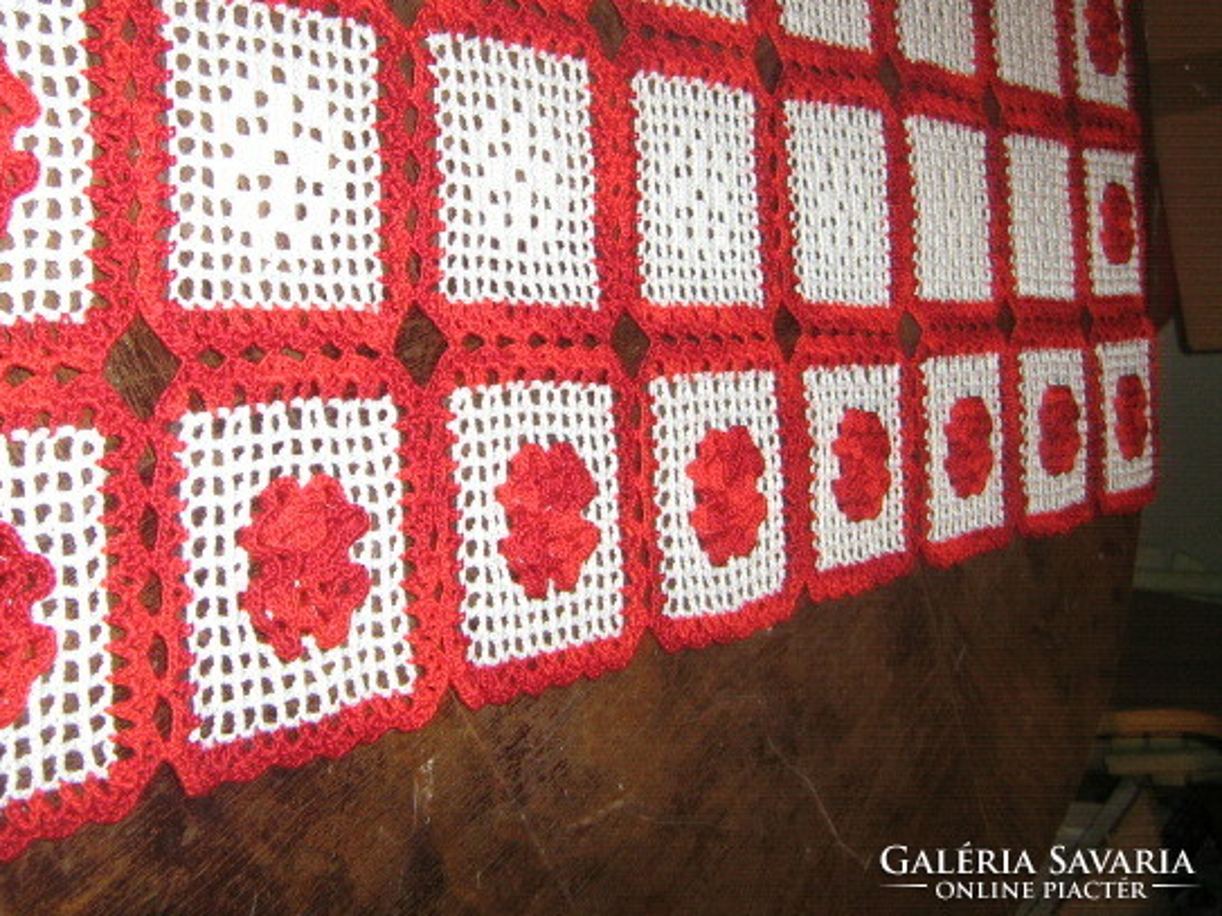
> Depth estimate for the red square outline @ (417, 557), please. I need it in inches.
It's about 11.7 inches away.
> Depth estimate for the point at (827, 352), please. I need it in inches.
It's about 14.8 inches away.
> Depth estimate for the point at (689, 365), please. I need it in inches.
It's about 13.6 inches away.
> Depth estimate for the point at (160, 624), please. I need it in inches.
It's about 10.5 inches away.
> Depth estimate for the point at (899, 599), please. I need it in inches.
It's about 16.1 inches away.
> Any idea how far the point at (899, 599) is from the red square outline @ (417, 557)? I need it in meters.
0.184 meters
